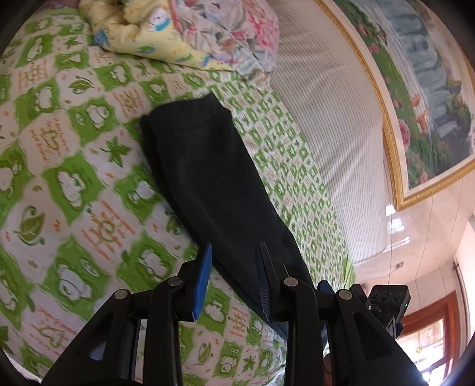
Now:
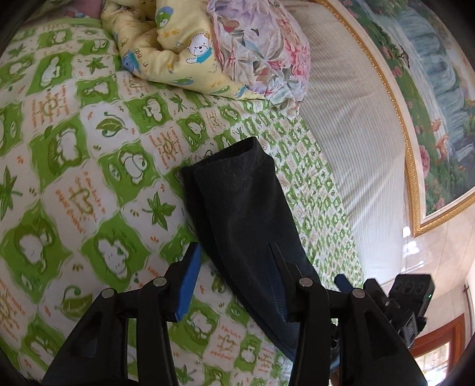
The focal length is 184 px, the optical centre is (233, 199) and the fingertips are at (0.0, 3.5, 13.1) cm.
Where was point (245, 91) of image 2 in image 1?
[210, 60]
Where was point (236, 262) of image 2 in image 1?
[188, 202]
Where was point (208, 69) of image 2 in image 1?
[167, 37]
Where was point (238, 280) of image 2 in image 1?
[194, 223]
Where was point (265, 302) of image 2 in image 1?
[230, 255]
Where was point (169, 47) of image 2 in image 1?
[133, 21]
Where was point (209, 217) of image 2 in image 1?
[160, 155]
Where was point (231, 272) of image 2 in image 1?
[186, 213]
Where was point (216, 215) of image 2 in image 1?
[166, 153]
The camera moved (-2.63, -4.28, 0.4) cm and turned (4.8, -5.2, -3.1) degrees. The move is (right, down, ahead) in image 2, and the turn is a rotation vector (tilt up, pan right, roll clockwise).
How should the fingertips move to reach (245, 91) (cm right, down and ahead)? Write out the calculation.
Match in image 1: (210, 60)
Lens distortion: too large to triangulate
Depth by eye ≈ 28.0 cm
Right of the camera ≈ 2.2 cm
Down from the camera ≈ -18.9 cm
Offset = (right, down, depth) - fingertips = (2.2, -18.9, 28.0) - (0.0, 3.5, 13.1) = (2.2, -22.4, 14.9) cm
If I closed now, would that point be between the fingertips? no
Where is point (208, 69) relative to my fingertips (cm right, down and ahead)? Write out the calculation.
Match in image 1: (167, 37)
Lens distortion: too large to triangulate
Depth by eye ≈ 15.6 cm
Right of the camera ≈ -2.7 cm
Down from the camera ≈ -13.6 cm
Offset = (right, down, depth) - fingertips = (-2.7, -13.6, 15.6) - (0.0, 3.5, 13.1) = (-2.7, -17.1, 2.5) cm
If I closed now, would that point be between the fingertips? no
